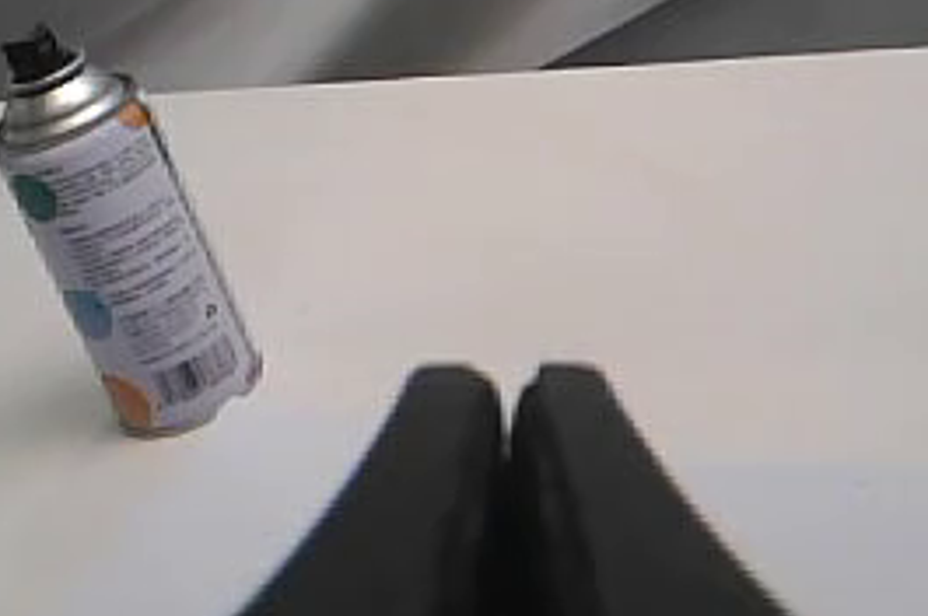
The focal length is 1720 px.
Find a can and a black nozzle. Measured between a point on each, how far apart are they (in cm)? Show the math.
Can: pixel (82, 152), depth: about 62.5 cm
Black nozzle: pixel (36, 61), depth: about 63.4 cm
Offset in the image plane: about 3.8 cm
Depth offset = 63.4 - 62.5 = 0.9 cm
Distance = sqrt(offset in the image plane^2 + depth offset^2) = sqrt(3.8^2 + 0.9^2) = 3.9 cm
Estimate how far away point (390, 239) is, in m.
0.75
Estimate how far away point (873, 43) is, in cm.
105.1
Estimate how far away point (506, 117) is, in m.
0.82
